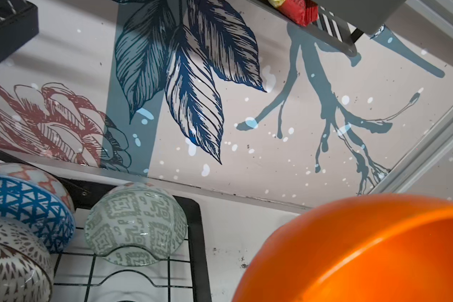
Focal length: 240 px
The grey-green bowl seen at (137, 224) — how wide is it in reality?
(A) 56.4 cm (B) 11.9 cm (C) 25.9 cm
(B)
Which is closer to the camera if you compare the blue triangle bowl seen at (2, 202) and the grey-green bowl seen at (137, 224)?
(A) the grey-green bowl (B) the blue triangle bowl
(B)
